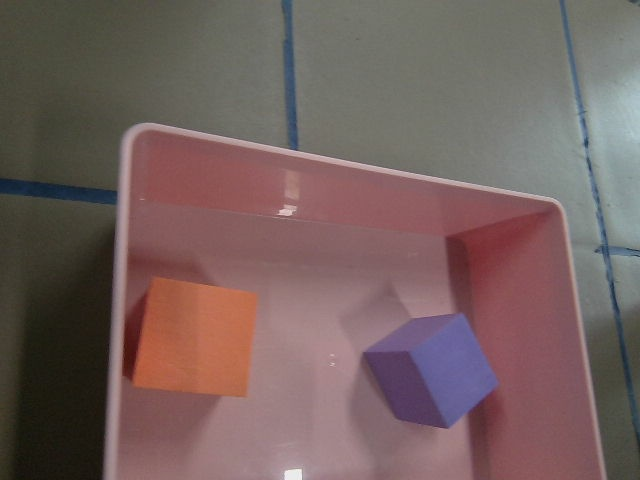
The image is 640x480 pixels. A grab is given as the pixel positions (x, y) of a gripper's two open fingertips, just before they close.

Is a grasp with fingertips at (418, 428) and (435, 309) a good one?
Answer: Yes

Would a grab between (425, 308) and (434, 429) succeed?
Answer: Yes

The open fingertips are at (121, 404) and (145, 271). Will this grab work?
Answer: No

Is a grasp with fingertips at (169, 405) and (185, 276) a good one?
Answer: Yes

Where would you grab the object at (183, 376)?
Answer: [[169, 409], [209, 274]]

